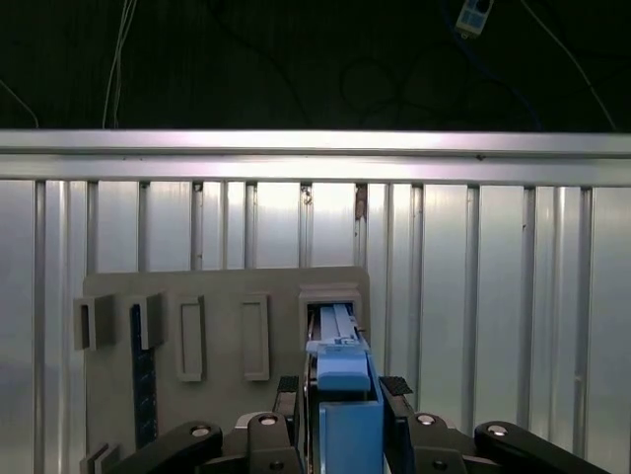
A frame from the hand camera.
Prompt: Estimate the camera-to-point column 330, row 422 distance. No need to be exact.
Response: 5 in

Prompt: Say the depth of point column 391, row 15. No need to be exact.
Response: 43 in

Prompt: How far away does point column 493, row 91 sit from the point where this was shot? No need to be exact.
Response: 43 in

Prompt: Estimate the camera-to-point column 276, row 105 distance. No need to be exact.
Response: 44 in

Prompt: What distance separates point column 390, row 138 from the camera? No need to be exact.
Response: 11 in

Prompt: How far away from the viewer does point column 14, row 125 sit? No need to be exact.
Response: 46 in

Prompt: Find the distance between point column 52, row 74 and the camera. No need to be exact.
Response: 46 in

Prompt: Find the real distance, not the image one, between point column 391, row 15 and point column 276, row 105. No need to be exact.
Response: 16 in

